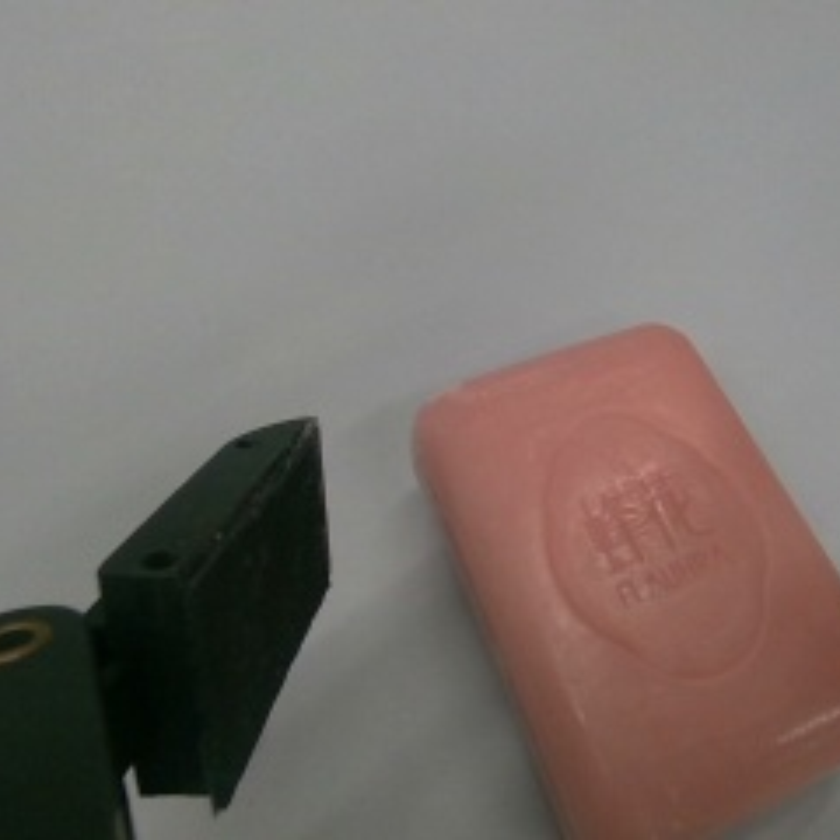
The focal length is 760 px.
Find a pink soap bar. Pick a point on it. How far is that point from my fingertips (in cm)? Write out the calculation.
Where the fingertips would meet: pixel (579, 470), depth ≈ 11.4 cm
Pink soap bar: pixel (701, 677), depth ≈ 10.6 cm
Ahead = object depth - fingertip depth = 10.6 - 11.4 = -0.8 cm
Right of the fingertips ≈ 1.7 cm
Down from the fingertips ≈ 2.9 cm
Total distance = √(ahead² + right² + down²) = √((-0.8)² + 1.7² + 2.9²) = 3.5 cm
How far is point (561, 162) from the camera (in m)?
0.191
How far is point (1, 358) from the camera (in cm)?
15.6
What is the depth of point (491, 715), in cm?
12.7
